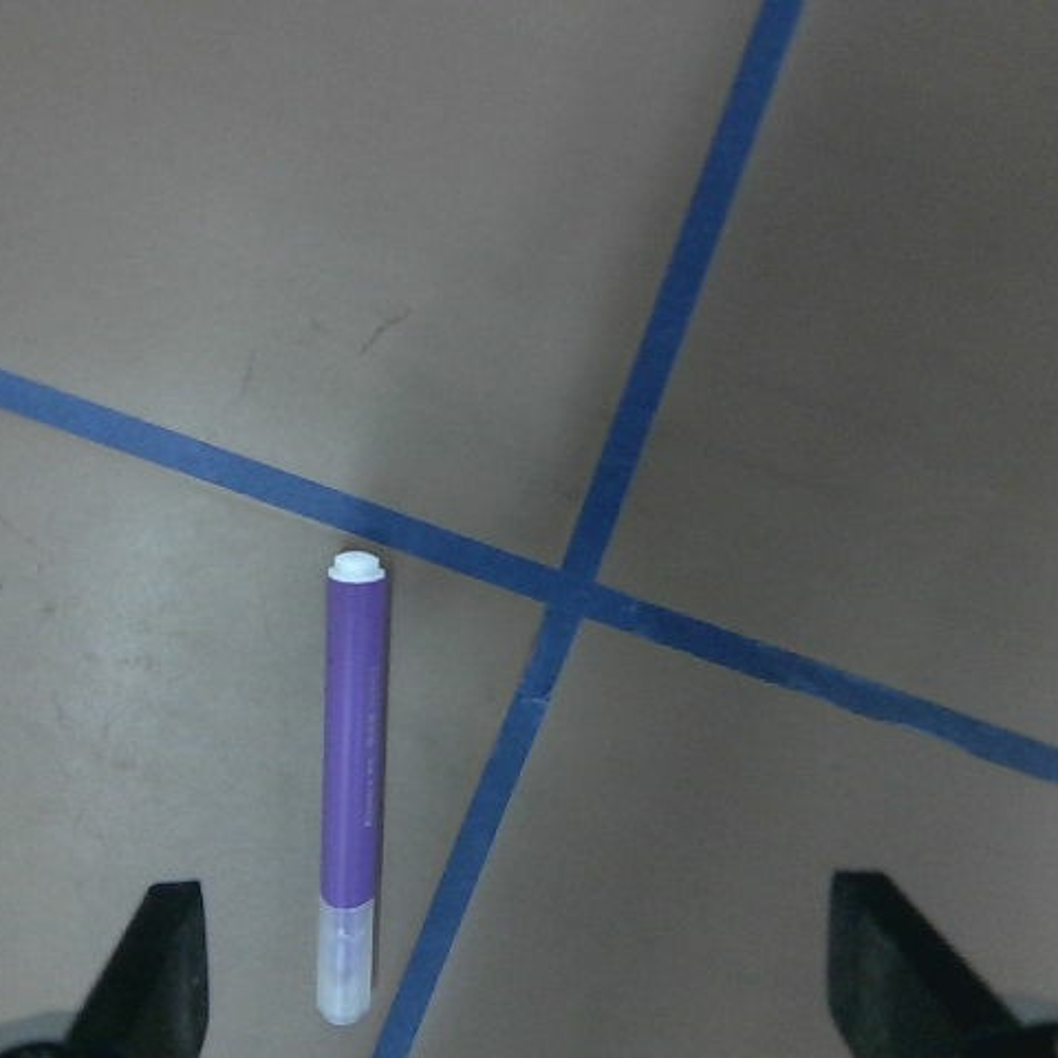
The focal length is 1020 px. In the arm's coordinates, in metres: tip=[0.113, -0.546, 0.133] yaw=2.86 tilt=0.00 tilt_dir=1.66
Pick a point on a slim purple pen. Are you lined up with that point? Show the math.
Slim purple pen: at (353, 715)
Going straight down, the gripper lands at: (479, 687)
Error right in the picture ≈ -0.034 m
Error up in the picture ≈ -0.005 m
Picture right, in the arm's axes = (cos(yaw), sin(yaw)) = (cos(2.86), sin(2.86)) = (-0.961, 0.278)
Picture up, in the arm's axes = (-sin(yaw), cos(yaw)) = (-0.278, -0.961)
Move = error right * picture right + error up * picture up = -0.034 * (-0.961, 0.278) + (-0.005) * (-0.278, -0.961) = (0.034, -0.005) m
Target = tip + move = (0.113, -0.546) + (0.034, -0.005) = (0.147, -0.551) m
Length of the move = sqrt(0.034^2 + (-0.005)^2) = 0.034 m
Lined up (within 0.02 m)? 0.034 >= 0.02, so no
